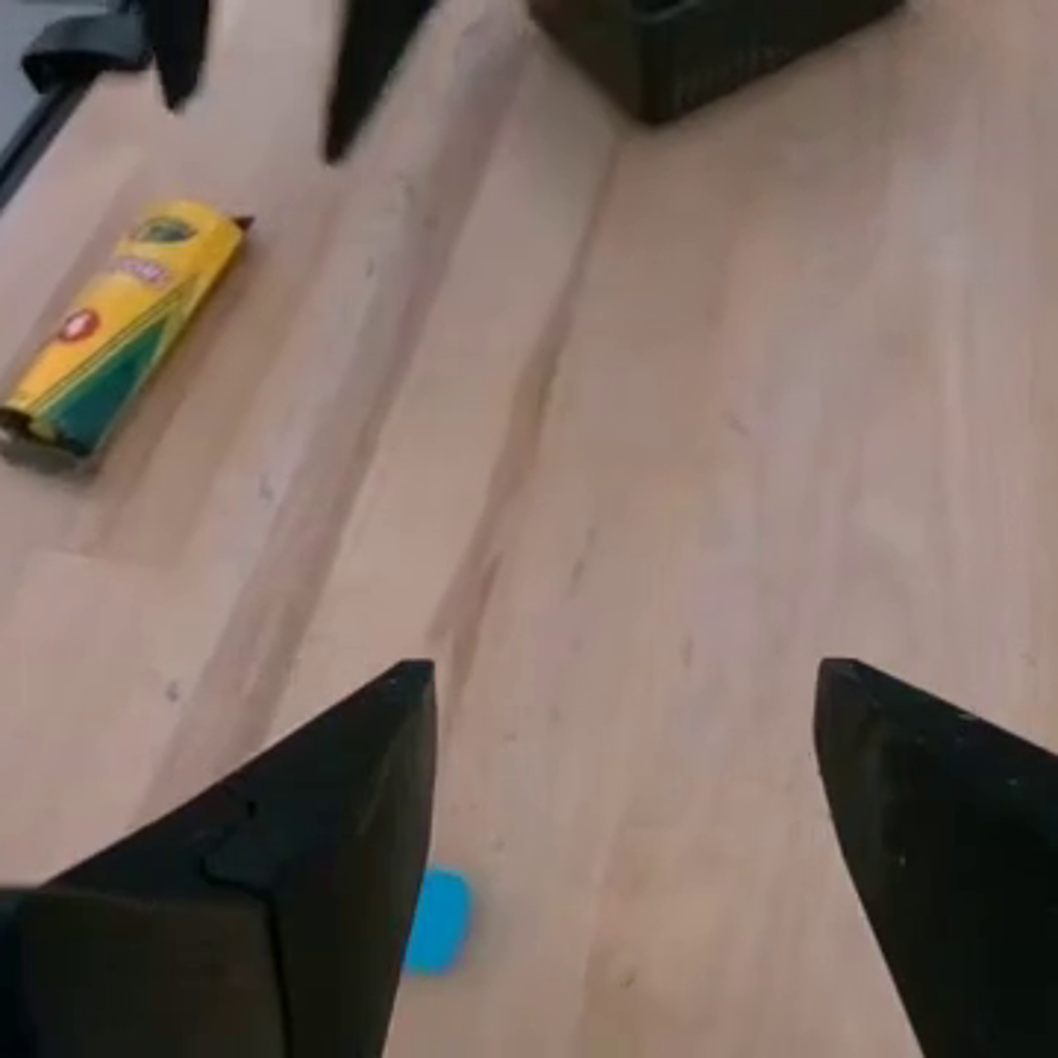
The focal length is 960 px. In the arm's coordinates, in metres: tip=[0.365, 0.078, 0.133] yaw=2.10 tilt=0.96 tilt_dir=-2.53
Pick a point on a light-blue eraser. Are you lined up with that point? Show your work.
Light-blue eraser: pixel (442, 918)
Going straight down, the gripper lands at: (650, 938)
Gap right in the picture ≈ -0.045 m
Gap up in the picture ≈ 0.003 m
Picture right, in the arm's axes = (cos(yaw), sin(yaw)) = (cos(2.10), sin(2.10)) = (-0.505, 0.863)
Picture up, in the arm's axes = (-sin(yaw), cos(yaw)) = (-0.863, -0.505)
Move = gap right × picture right + gap up × picture up = -0.045 × (-0.505, 0.863) + 0.003 × (-0.863, -0.505) = (0.020, -0.040) m
Goal = tip + move = (0.365, 0.078) + (0.020, -0.040) = (0.385, 0.038) m
Distance to move = √(0.020² + (-0.040)²) = 0.045 m
Lined up (within 0.02 m)? 0.045 ≥ 0.02, so no
